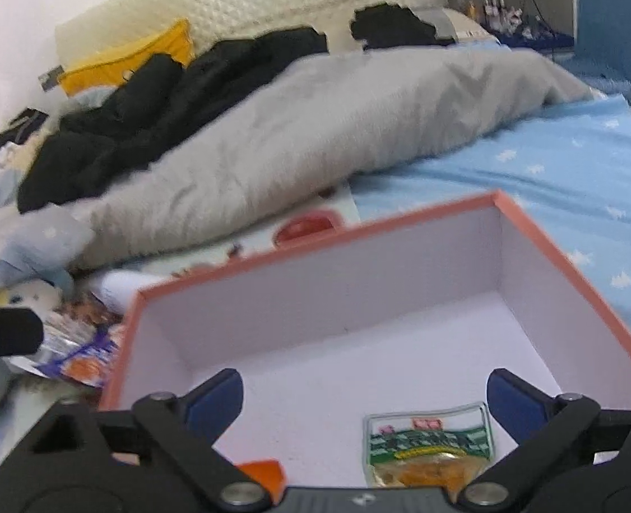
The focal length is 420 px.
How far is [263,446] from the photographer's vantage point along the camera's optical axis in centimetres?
32.9

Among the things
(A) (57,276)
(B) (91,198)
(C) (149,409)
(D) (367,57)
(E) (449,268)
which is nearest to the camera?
(C) (149,409)

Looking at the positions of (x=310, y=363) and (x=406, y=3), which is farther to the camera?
(x=406, y=3)

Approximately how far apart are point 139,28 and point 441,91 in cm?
158.6

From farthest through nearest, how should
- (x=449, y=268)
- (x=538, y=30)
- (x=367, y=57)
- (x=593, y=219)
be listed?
(x=538, y=30) → (x=367, y=57) → (x=593, y=219) → (x=449, y=268)

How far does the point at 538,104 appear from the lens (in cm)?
63.8

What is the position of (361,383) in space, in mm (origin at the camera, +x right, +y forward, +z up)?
(39, 355, -112)

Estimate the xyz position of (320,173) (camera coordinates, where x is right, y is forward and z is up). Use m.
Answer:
(0.005, 0.567, 0.114)

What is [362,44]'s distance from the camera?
1315 mm

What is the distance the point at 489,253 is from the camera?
1.196 ft

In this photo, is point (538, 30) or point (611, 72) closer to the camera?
point (611, 72)

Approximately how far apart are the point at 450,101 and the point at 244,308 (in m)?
0.457

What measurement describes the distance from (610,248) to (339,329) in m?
0.319

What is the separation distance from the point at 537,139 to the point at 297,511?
0.700 m

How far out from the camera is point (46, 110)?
5.820 ft

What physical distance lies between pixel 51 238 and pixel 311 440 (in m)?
0.431

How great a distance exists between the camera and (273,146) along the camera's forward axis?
596mm

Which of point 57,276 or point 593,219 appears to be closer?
point 593,219

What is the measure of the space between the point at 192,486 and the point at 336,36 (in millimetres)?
1639

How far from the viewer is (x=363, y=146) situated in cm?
56.3

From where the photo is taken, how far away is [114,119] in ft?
2.512

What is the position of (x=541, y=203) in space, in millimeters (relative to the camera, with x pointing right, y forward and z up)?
(287, 475, 72)

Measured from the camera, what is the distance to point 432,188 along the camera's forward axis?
1.834 ft
